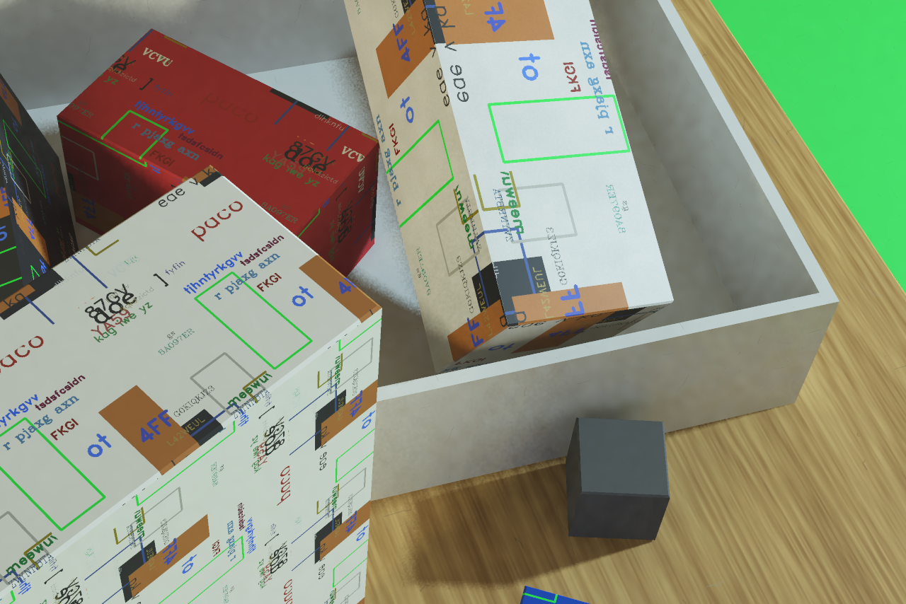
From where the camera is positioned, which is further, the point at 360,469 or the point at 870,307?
the point at 870,307

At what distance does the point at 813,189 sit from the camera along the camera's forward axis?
0.787 metres

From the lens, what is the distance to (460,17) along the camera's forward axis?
2.084ft

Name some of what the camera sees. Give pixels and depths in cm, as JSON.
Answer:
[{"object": "box", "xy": [225, 127], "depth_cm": 68.2}]

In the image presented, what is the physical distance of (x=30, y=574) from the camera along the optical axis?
304 mm

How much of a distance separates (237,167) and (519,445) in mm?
167

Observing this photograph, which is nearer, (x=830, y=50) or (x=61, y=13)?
(x=61, y=13)

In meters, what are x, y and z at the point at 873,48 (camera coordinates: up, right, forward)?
(0.334, 0.553, 2.082)

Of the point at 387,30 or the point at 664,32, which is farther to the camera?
the point at 664,32

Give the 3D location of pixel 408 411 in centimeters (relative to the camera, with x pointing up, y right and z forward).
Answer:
(-4.3, -1.7, 61.5)

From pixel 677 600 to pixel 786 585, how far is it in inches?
1.83

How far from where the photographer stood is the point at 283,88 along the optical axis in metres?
0.799

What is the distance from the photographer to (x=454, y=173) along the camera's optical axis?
62.5 cm

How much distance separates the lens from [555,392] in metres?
0.637

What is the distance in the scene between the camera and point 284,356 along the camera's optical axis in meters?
0.338

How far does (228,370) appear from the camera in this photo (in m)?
0.335

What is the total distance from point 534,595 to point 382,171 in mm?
275

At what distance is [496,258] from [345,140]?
0.364 ft
